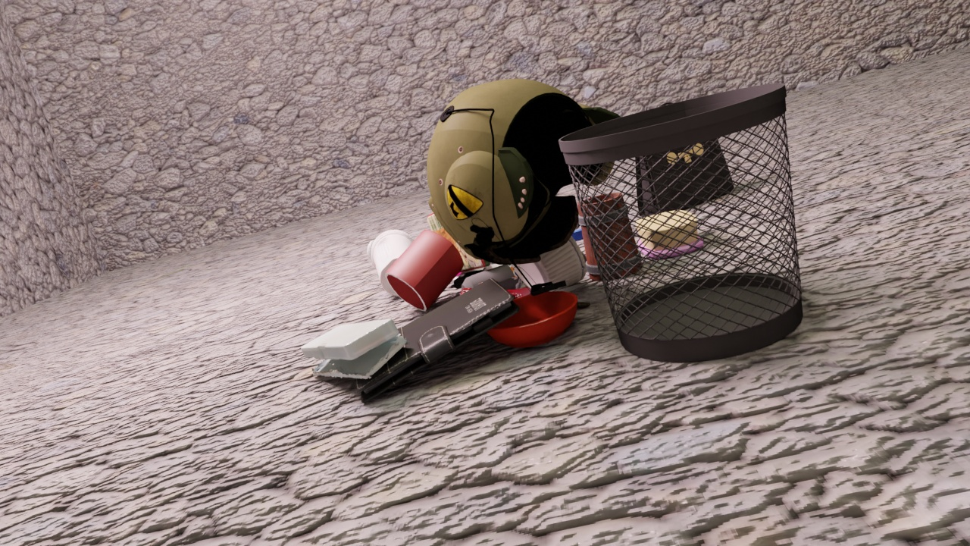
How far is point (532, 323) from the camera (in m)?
0.83
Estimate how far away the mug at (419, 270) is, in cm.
110.6
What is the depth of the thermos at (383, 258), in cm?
131.5
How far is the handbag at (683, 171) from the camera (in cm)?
132.0
